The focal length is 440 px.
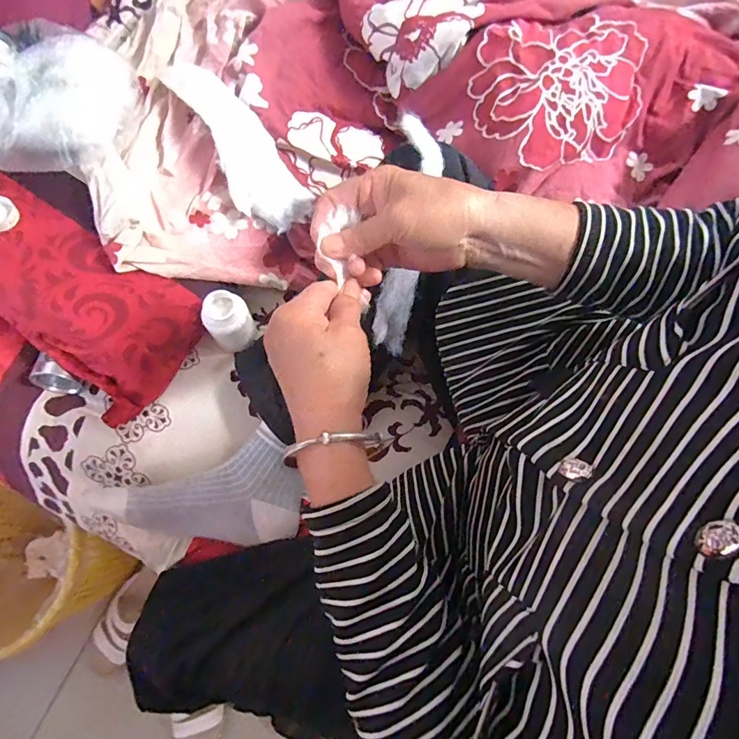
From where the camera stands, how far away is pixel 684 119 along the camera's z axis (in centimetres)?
53.0

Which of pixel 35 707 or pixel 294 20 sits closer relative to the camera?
pixel 294 20

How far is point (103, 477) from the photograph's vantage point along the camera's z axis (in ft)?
1.72

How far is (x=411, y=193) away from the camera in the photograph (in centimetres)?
30.2

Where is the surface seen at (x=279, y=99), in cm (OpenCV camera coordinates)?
(-11.2, -33.6, 55.0)

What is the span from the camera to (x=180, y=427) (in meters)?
0.53

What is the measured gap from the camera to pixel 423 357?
0.57 m

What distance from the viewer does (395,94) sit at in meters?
0.57

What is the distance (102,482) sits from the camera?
1.712ft

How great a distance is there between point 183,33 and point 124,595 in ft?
3.09

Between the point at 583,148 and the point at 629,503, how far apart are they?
18.34 inches

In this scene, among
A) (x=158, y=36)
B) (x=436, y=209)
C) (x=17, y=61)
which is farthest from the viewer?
(x=158, y=36)

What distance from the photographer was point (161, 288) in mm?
500

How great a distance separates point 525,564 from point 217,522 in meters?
0.36

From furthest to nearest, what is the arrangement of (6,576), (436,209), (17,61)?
(6,576), (17,61), (436,209)

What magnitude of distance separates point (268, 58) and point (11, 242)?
14.64 inches

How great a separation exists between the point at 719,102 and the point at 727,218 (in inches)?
12.86

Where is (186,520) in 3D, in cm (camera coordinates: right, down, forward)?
(-20.1, 16.6, 48.6)

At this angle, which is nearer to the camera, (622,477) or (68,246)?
(622,477)

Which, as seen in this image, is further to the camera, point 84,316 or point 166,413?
point 166,413

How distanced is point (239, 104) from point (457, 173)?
0.29 metres

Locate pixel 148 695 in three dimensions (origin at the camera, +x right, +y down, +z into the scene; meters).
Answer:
(-0.232, 0.343, 0.465)

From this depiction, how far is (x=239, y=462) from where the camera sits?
1.641 feet
